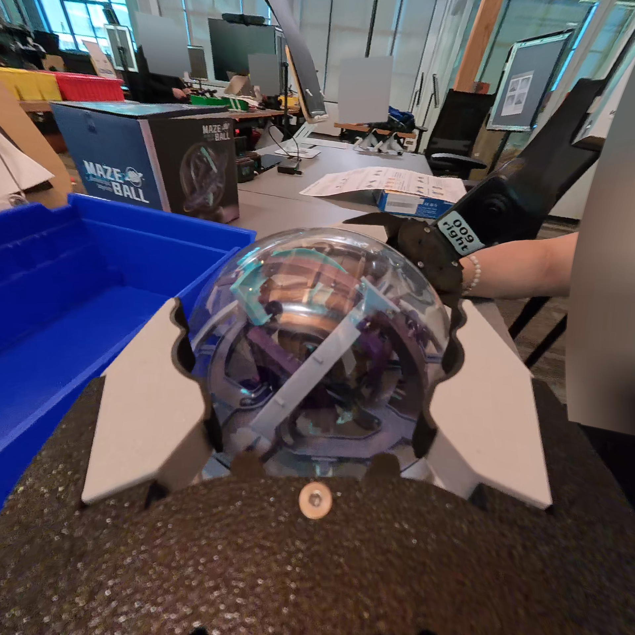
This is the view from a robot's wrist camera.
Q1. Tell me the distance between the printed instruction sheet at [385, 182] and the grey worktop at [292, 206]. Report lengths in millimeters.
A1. It comes to 272 mm.

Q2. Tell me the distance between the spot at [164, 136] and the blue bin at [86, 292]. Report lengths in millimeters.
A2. It comes to 219 mm.

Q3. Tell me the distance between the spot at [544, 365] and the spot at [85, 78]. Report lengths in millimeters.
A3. It comes to 2838 mm.

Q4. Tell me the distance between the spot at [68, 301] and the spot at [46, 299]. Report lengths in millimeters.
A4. It comes to 20 mm.

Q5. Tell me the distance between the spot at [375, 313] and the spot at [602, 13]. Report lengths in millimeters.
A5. It comes to 5311 mm.

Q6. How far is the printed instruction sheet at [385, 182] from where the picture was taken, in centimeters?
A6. Somewhere near 71.3 cm.

